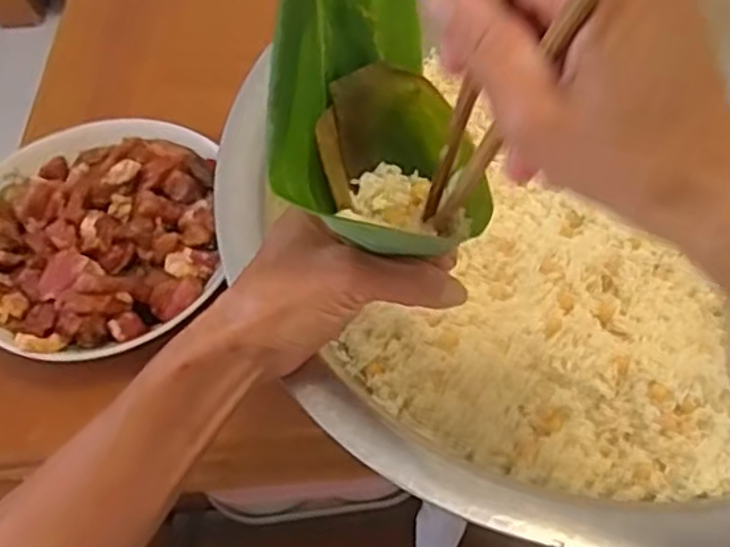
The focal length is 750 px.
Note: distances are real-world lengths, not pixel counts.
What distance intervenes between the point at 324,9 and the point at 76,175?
0.300 meters

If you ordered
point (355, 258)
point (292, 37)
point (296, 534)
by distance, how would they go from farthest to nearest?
1. point (296, 534)
2. point (355, 258)
3. point (292, 37)

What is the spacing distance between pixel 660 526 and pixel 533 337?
0.116 metres

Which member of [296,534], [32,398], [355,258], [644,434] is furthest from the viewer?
[296,534]

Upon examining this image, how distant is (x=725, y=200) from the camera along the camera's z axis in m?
0.191

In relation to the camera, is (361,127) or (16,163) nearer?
(361,127)

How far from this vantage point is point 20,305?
1.576 ft

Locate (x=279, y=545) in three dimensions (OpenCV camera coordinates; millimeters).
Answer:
(-84, 285, 830)

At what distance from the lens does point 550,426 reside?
0.398 metres

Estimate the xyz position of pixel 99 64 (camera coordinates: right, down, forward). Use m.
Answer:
(-0.211, -0.173, 0.638)

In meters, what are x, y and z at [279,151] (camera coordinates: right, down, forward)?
(-0.030, -0.046, 0.281)

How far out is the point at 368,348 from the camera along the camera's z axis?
425mm

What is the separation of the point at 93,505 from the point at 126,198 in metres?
0.258

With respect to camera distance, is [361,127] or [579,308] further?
[579,308]

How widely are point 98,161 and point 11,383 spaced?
6.13 inches

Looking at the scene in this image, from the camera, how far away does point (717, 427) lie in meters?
0.366

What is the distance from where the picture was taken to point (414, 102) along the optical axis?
31.3 centimetres

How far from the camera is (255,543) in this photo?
83.0cm

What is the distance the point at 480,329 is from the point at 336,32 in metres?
0.184

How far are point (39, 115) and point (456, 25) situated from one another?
46.9 centimetres

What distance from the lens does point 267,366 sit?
1.083 ft

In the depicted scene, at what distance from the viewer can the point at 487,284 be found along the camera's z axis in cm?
43.4
